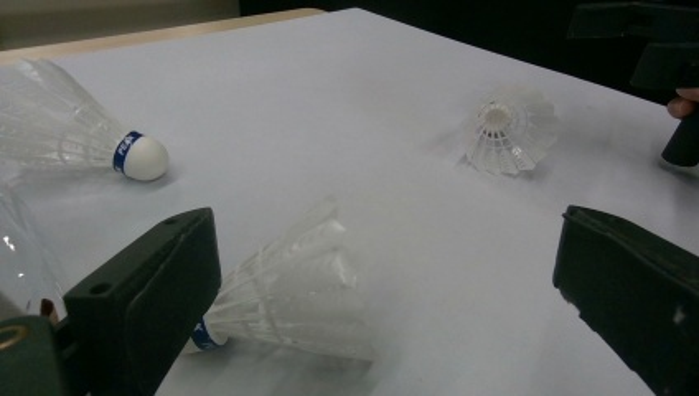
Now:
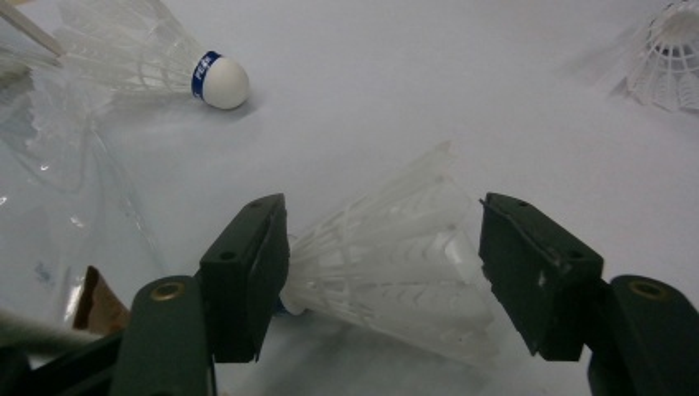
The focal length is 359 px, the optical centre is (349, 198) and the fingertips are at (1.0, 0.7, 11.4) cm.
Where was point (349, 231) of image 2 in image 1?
[261, 265]
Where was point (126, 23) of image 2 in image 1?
[50, 106]
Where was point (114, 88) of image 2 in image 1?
[26, 162]
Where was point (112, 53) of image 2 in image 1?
[33, 131]
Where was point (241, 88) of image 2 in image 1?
[161, 162]
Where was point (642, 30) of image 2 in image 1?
[474, 120]
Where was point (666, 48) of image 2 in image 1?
[490, 132]
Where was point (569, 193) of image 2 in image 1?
[432, 234]
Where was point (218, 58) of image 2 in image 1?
[140, 137]
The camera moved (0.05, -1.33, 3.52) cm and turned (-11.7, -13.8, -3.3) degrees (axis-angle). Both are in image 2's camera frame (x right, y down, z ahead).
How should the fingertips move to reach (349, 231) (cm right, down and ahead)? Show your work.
In image 1: (261, 265)
Lens distortion: small
Without the rotation = (261, 265) rotated by (11.7, 13.8, 3.3) degrees = (349, 187)
Shift in y = 187 − 231 = -44 px
Pixels from centre = 187 − 198 = -11 px
Depth = (focal length × move down − pixels from centre × move ahead) / shift = (359 × (-1.33) − (-11) × 3.52) / (-44) = (-477.47 − (-38.72)) / (-44) = -438.75 / (-44) = 10.0 cm
Right of the camera = (x − centre x) × depth / focal length = (349 − 349) × 10.0 / 359 = 0.0 cm
Down from the camera = (y − centre y) × depth / focal length = (231 − 198) × 10.0 / 359 = 0.9 cm
From the fingertips = (right, down, depth) − fingertips = (0.0, 0.9, 10.0) − (1.0, 0.7, 11.4) = (-1.0, 0.2, -1.4) cm
If I closed now, would that point be between the fingertips? yes
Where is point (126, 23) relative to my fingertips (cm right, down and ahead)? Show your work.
In image 1: (50, 106)
Lens distortion: small
Without the rotation = (50, 106) rotated by (11.7, 13.8, 3.3) degrees = (166, 29)
Shift in x = 166 − 126 = 40 px
Pixels from centre = 166 − 349 = -183 px
Depth = (focal length × move right − pixels from centre × move ahead) / shift = (359 × 0.05 − (-183) × 3.52) / 40 = (17.95 − (-644.16)) / 40 = 662.11 / 40 = 16.6 cm
Right of the camera ≈ -10.5 cm
Down from the camera ≈ -8.1 cm
From the fingertips = (right, down, depth) − fingertips = (-10.5, -8.1, 16.6) − (1.0, 0.7, 11.4) = (-11.5, -8.8, 5.2) cm
If I closed now, would that point be between the fingertips? no
